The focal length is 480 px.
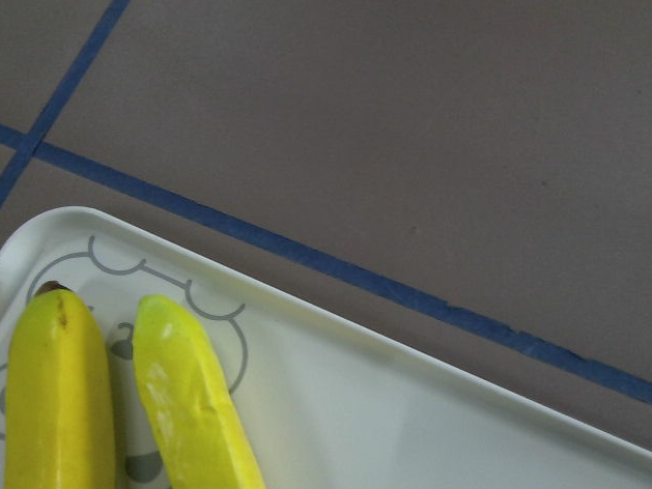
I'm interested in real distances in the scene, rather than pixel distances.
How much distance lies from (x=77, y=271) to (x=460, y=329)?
0.617 ft

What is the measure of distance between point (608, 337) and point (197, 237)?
8.03 inches

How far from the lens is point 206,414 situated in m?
0.190

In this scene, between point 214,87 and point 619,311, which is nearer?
point 619,311

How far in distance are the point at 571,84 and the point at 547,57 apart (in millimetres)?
20

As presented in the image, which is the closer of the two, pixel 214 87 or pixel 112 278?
pixel 112 278

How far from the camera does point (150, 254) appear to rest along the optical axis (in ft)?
0.780

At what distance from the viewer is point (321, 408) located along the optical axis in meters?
0.218

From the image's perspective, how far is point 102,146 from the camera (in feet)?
0.843

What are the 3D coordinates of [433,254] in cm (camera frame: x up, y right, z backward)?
(-0.5, 5.3, -23.8)

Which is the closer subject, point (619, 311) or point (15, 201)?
point (619, 311)

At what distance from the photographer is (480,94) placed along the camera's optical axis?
0.858ft

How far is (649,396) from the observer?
0.716 feet

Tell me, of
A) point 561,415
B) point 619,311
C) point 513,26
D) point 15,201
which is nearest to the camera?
point 561,415

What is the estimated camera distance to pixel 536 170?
0.249 m

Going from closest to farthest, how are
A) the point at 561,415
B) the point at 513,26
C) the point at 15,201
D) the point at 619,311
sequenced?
the point at 561,415
the point at 619,311
the point at 15,201
the point at 513,26

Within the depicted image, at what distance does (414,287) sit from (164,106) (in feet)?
0.541

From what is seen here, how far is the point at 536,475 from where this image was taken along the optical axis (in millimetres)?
208

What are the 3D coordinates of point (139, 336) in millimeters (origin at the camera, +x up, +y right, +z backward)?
(-39, -79, -205)

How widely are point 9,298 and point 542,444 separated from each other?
25.7 cm

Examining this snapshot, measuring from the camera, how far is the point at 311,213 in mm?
245

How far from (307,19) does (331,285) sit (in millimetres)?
155

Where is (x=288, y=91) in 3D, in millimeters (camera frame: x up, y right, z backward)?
(84, -20, -264)
